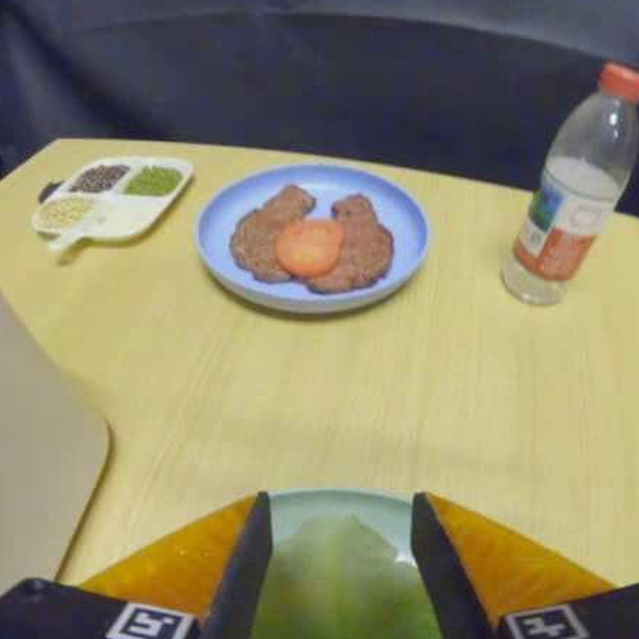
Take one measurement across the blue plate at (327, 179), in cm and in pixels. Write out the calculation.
Actual size ≈ 20.9 cm
Edge pixels: (197, 238), (428, 238)
Size in the image = 428 − 197 = 231 px
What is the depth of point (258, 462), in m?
0.264
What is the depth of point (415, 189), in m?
0.515
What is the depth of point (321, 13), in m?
0.501
